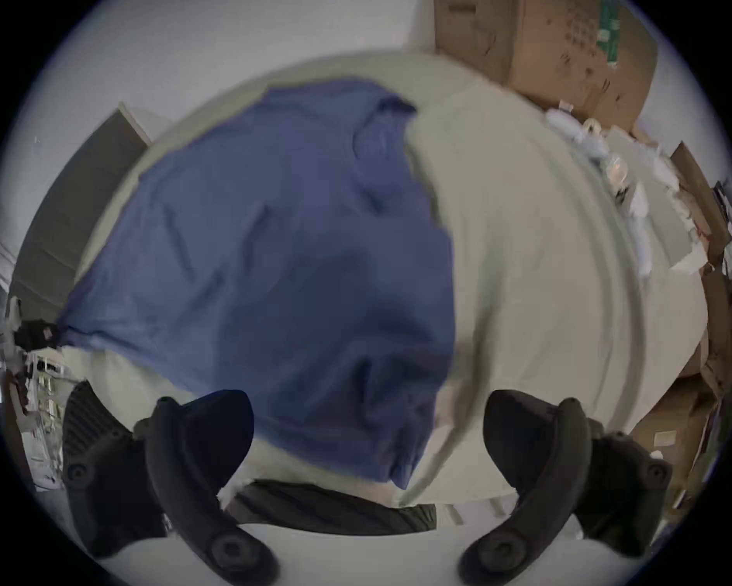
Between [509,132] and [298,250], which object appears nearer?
[298,250]

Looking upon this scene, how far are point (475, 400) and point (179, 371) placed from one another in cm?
21.9

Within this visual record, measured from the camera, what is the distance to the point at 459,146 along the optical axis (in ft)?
0.595

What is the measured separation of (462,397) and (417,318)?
0.177 feet

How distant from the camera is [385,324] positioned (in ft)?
0.403

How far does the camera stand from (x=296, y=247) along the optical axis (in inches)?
5.95

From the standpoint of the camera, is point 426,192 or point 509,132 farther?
point 509,132

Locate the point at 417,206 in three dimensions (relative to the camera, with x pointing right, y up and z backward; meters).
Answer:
(0.038, 0.064, -0.153)

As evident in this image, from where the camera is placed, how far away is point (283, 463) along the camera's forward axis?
0.355 ft

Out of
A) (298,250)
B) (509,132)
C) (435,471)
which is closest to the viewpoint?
(435,471)

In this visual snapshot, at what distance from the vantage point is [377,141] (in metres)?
0.183

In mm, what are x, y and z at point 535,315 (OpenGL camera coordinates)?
(112, -15, -118)

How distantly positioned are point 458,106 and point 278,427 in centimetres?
40.4

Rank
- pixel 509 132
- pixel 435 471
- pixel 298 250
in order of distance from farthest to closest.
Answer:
pixel 509 132, pixel 298 250, pixel 435 471

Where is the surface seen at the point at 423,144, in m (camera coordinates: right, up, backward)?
(0.058, 0.150, -0.185)

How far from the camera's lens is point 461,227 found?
146 mm

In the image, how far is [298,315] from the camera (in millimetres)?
136

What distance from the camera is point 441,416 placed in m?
0.108

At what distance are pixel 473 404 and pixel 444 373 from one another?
2.7 cm

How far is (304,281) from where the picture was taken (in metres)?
0.143

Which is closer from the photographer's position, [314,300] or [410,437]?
[410,437]

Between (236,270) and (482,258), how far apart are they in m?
0.178

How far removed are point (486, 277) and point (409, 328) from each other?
64 millimetres
